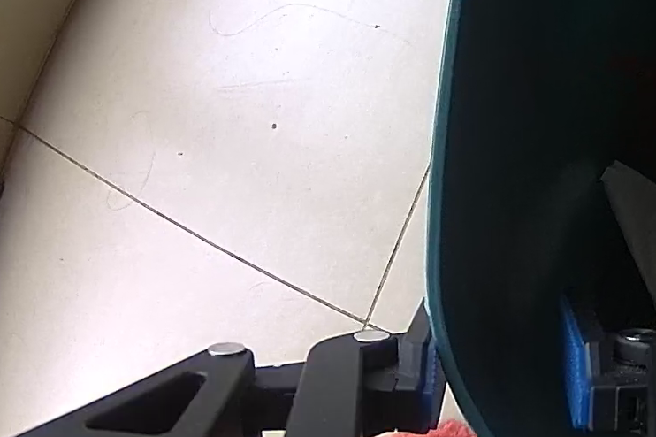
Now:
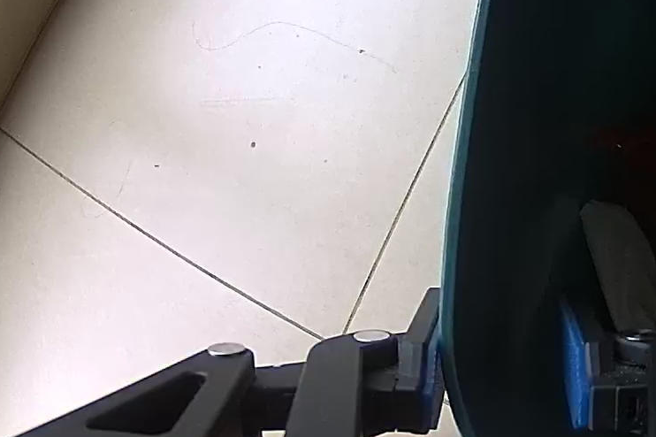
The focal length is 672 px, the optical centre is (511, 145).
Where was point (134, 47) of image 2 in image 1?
[152, 40]
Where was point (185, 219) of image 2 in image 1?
[209, 206]
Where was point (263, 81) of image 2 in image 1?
[280, 64]
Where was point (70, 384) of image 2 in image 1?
[103, 376]
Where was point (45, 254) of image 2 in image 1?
[74, 250]
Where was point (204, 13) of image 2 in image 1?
[219, 2]
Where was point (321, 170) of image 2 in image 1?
[341, 148]
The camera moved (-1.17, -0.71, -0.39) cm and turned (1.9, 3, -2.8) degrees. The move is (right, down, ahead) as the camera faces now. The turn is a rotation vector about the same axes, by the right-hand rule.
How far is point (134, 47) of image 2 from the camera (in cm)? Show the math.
Match in image 1: (152, 40)
Lens distortion: too large to triangulate
Depth ≈ 59.6 cm
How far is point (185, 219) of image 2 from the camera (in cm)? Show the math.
Match in image 1: (209, 206)
Lens distortion: too large to triangulate
Depth ≈ 52.3 cm
